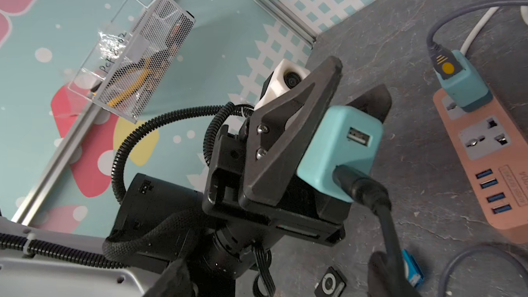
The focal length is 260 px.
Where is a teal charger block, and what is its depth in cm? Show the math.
Pixel: (346, 141)
Edge pixels: (321, 192), (362, 112)
Span in pixels = √((362 - 321)² + (192 - 112)²) = 90 px
True span ≈ 4.0 cm
Depth = focal length · true span / span in pixels = 260 · 4.0 / 90 = 11.6 cm
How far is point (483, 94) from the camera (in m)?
0.245
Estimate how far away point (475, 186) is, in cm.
22.9
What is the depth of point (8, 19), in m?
0.551
